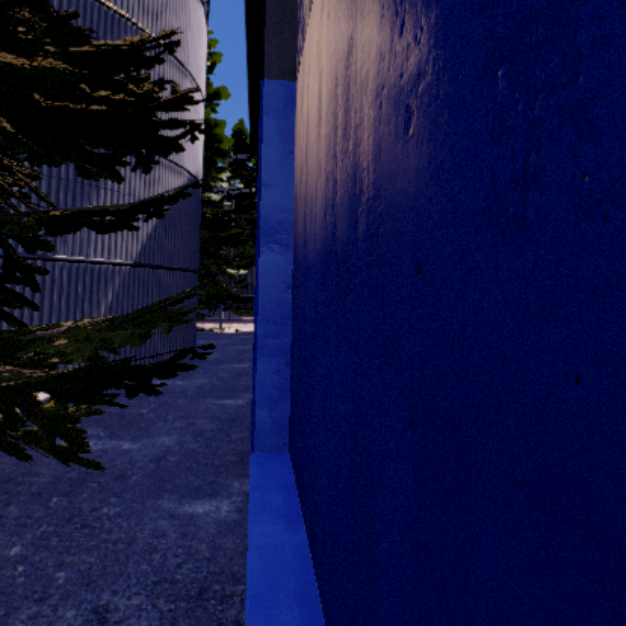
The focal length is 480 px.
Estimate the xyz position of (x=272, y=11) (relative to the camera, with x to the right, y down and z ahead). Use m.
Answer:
(-0.56, -4.25, 6.34)

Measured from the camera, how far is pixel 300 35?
19.5 ft

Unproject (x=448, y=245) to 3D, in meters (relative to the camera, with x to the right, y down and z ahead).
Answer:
(0.35, -0.18, 1.23)

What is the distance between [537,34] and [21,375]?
8.40 ft

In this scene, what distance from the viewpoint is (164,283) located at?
13831mm

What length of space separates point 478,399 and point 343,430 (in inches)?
66.3

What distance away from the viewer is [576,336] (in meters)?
0.74

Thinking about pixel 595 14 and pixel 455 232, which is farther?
pixel 455 232

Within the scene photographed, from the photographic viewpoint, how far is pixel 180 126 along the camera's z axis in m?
4.08

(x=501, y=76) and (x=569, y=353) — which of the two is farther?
(x=501, y=76)

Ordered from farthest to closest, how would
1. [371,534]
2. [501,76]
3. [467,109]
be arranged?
[371,534] > [467,109] > [501,76]

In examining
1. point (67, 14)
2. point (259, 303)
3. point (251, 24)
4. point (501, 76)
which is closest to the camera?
point (501, 76)

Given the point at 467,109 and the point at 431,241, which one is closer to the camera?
the point at 467,109

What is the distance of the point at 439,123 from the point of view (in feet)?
4.18

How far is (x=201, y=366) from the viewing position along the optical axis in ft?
46.4

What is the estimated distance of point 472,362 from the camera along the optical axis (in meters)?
1.11

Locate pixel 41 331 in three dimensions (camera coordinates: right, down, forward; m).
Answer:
(-1.68, 0.09, 3.11)

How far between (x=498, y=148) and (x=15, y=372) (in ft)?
8.25

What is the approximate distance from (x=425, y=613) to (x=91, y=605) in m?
3.04

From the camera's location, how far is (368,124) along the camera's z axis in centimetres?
212

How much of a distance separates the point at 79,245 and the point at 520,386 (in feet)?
38.4

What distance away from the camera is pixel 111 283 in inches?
466

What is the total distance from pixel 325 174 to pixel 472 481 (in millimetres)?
2744
